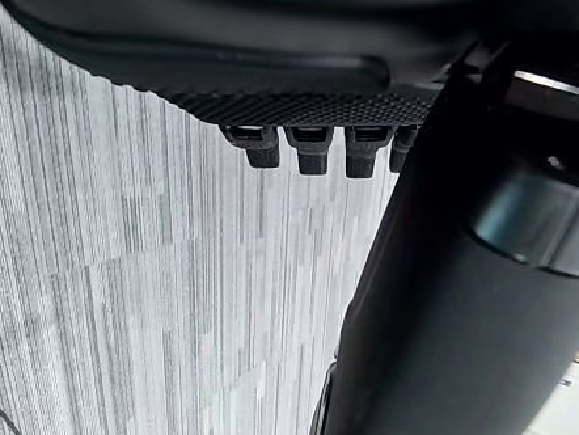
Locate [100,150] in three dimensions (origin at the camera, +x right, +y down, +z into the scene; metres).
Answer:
(-0.321, -0.116, 0.729)

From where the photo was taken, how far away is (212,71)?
69 mm

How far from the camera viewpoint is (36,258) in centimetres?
71.2

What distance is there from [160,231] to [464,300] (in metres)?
0.830

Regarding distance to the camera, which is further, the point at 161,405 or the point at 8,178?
the point at 161,405

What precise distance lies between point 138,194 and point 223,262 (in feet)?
0.964

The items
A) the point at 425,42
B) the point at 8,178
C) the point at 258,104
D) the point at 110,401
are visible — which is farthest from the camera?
the point at 110,401

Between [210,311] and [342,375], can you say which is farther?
[210,311]

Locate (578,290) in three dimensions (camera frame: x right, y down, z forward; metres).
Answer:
(0.052, 0.013, 0.065)

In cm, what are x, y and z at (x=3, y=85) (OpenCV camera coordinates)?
(-40.3, -18.8, 61.5)

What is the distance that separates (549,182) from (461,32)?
0.027 meters

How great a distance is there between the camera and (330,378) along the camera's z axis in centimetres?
11.5

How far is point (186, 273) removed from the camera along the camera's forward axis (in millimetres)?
929

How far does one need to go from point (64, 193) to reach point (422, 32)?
76.1cm

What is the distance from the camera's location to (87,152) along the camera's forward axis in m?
0.717

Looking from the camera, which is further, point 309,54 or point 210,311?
point 210,311

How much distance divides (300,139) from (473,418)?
0.109 metres

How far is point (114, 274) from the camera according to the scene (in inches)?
31.81

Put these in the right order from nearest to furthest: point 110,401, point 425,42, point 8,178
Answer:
point 425,42 < point 8,178 < point 110,401

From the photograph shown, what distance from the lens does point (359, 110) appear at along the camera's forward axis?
3.76 inches

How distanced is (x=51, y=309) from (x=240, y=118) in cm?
77.3

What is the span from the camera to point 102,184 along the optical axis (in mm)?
748

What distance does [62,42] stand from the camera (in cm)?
6.7
